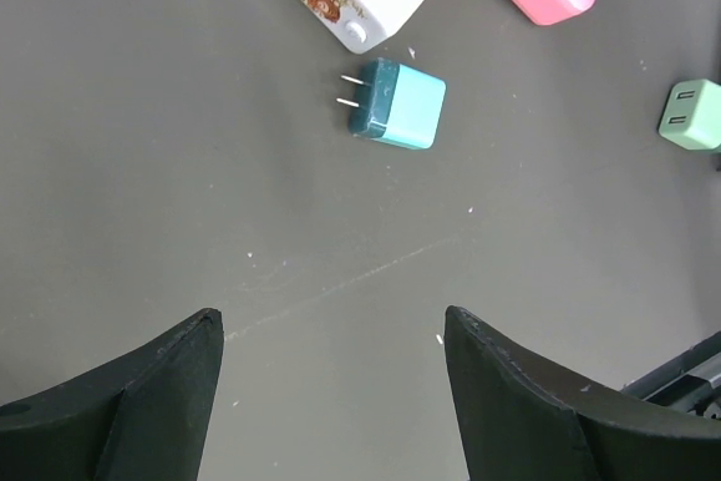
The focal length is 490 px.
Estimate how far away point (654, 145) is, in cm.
36.1
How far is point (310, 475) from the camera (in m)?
0.324
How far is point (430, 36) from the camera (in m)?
0.296
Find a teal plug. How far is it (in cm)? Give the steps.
Pixel: (399, 100)
Edge pixels: (355, 93), (440, 114)
Size in the image = sqrt((440 - 355)^2 + (114 - 93)^2) = 88 px
Physical size ≈ 5.0 cm
Depth = focal length * physical size / size in the image = 490 * 5.0 / 88 = 27.8 cm
